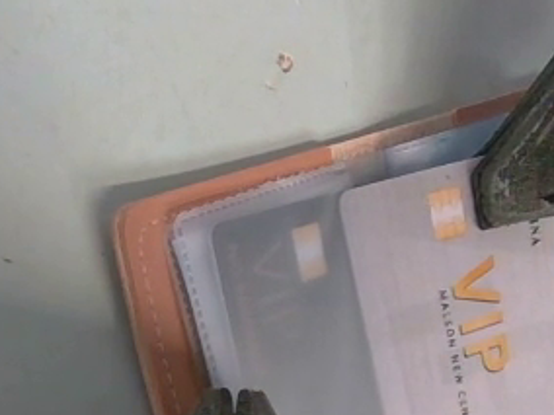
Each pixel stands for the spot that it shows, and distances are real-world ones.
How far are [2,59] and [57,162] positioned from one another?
1.8cm

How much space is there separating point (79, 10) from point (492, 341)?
0.387ft

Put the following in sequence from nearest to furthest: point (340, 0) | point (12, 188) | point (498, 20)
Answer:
point (12, 188), point (340, 0), point (498, 20)

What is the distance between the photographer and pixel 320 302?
172 mm

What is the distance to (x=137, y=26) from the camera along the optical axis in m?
0.153

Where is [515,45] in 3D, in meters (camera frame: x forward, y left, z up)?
(0.241, -0.066, 0.044)

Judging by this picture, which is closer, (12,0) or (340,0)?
(12,0)

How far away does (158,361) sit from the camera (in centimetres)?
14.6

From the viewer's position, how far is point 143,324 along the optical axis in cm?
14.4

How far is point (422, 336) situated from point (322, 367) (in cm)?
2.8

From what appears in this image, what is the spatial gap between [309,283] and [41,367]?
0.197 feet

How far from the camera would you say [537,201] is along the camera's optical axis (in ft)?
0.624

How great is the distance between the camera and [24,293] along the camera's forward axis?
0.433ft

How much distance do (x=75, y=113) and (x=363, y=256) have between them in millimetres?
70

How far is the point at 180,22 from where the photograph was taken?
0.525ft

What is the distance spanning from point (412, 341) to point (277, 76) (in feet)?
0.210

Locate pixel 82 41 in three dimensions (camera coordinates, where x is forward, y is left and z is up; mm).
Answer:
(145, 33, 28)

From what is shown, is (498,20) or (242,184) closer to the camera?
(242,184)

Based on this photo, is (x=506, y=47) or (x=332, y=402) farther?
(x=506, y=47)

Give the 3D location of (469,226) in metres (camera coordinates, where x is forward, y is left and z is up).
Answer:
(0.195, -0.044, -0.005)

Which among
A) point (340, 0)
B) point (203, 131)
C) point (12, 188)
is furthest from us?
point (340, 0)

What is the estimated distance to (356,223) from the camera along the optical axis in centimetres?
18.0

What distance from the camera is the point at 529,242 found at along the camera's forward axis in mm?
204
